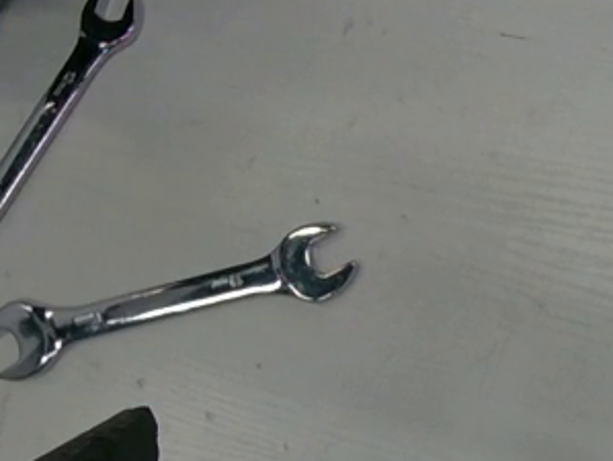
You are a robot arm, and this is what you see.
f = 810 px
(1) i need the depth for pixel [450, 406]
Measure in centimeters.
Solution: 28.1
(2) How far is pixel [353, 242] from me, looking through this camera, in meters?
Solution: 0.300
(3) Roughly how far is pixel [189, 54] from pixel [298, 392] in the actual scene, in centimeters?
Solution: 14.0
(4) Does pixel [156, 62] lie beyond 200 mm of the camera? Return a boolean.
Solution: true
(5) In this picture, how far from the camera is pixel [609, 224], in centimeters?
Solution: 27.2
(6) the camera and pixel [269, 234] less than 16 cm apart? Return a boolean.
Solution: false
